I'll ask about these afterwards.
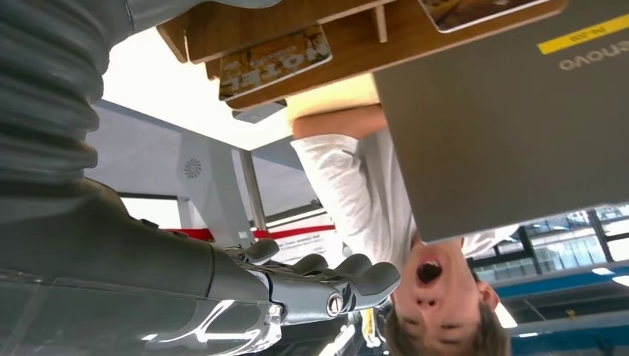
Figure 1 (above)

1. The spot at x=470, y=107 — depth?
In camera coordinates, the spot at x=470, y=107 has a depth of 288 mm.
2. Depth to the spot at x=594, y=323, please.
The distance from the camera to the spot at x=594, y=323 is 3131 mm.
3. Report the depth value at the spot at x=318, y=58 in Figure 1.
The depth of the spot at x=318, y=58 in Figure 1 is 145 mm.
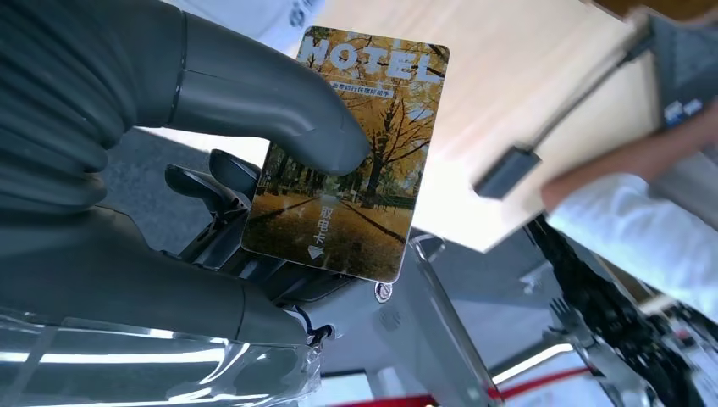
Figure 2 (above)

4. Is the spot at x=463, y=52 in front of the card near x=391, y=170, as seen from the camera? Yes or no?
No.
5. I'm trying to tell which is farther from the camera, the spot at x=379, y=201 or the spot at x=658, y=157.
Of the spot at x=379, y=201 and the spot at x=658, y=157, the more remote from the camera is the spot at x=658, y=157.
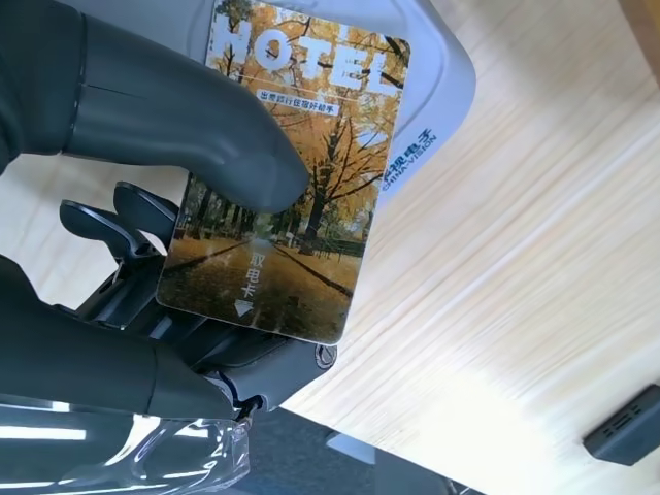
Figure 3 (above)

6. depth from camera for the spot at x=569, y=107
The distance from the camera to the spot at x=569, y=107 is 202 mm.
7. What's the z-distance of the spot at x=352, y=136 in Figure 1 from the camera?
The estimated depth of the spot at x=352, y=136 in Figure 1 from the camera is 593 mm.
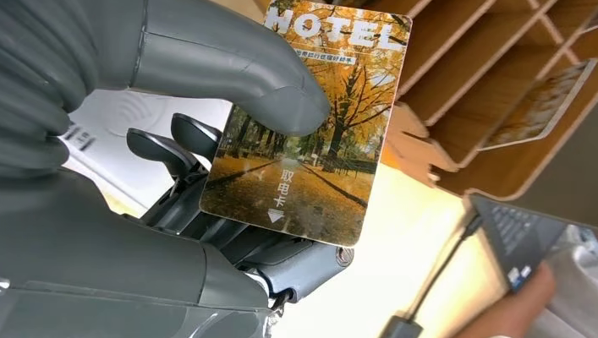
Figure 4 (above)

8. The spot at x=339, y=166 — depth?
Measured from the camera, the spot at x=339, y=166 is 121 mm away.
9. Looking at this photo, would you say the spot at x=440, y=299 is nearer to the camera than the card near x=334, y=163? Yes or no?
No.
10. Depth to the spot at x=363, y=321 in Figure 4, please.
Looking through the camera, the spot at x=363, y=321 in Figure 4 is about 387 mm away.
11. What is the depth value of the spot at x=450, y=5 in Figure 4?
By my estimate, the spot at x=450, y=5 in Figure 4 is 209 mm from the camera.
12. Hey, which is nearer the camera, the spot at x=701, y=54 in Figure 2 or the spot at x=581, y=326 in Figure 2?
The spot at x=701, y=54 in Figure 2 and the spot at x=581, y=326 in Figure 2 differ in depth, and the closer of them is the spot at x=701, y=54 in Figure 2.
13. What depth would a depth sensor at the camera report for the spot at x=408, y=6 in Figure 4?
Relative to the camera, the spot at x=408, y=6 in Figure 4 sits at a depth of 188 mm.
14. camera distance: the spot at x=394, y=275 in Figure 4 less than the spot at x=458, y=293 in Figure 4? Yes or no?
Yes.
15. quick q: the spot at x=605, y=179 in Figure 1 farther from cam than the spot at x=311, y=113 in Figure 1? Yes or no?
No.
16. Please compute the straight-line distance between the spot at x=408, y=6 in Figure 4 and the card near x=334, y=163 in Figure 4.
The spot at x=408, y=6 in Figure 4 and the card near x=334, y=163 in Figure 4 are 116 mm apart.
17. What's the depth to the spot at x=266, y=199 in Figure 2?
The depth of the spot at x=266, y=199 in Figure 2 is 125 mm.
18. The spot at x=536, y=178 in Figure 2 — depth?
From where the picture was taken, the spot at x=536, y=178 in Figure 2 is about 479 mm away.
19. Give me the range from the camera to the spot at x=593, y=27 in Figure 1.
The spot at x=593, y=27 in Figure 1 is at a depth of 275 mm.
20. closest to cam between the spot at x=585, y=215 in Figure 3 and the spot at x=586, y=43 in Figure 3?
Between the spot at x=586, y=43 in Figure 3 and the spot at x=585, y=215 in Figure 3, the nearer to the camera turns out to be the spot at x=586, y=43 in Figure 3.
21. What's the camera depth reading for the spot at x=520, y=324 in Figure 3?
In camera coordinates, the spot at x=520, y=324 in Figure 3 has a depth of 268 mm.
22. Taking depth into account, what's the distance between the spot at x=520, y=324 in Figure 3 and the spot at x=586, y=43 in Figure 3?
From the spot at x=520, y=324 in Figure 3 to the spot at x=586, y=43 in Figure 3 it is 150 mm.
